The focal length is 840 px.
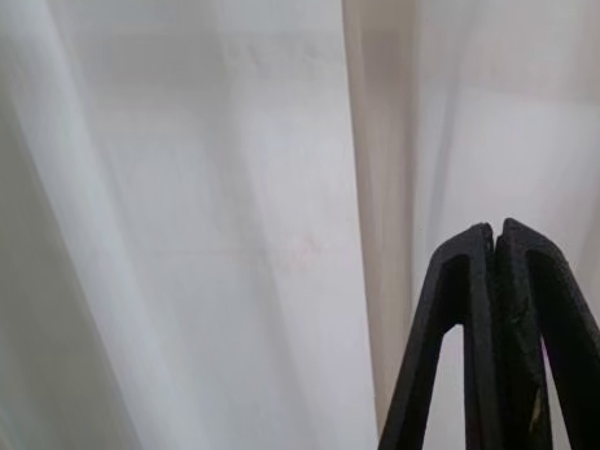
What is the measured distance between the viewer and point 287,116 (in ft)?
2.125

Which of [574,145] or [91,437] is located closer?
[574,145]

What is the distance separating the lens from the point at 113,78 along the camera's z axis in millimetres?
628

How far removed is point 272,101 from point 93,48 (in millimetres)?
127

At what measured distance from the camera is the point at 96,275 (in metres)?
0.770

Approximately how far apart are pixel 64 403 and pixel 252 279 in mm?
237

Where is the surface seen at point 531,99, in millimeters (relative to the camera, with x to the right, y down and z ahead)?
(175, -94, 617)

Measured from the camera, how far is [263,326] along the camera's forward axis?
0.811 metres

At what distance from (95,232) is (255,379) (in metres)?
0.231

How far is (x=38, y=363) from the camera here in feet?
2.625

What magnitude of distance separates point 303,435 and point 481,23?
1.776 ft

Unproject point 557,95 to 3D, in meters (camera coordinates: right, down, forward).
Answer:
(0.195, -0.098, 0.615)

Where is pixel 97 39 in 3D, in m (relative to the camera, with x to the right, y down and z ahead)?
(-0.134, -0.125, 0.608)

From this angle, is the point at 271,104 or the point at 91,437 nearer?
the point at 271,104

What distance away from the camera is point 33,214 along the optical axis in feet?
2.336

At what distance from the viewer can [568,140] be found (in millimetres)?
641

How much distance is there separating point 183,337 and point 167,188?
181 millimetres

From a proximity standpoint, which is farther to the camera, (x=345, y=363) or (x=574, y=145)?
(x=345, y=363)

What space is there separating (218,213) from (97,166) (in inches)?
3.90

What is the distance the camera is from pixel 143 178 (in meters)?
0.686

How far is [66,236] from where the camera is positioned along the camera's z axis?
742 millimetres
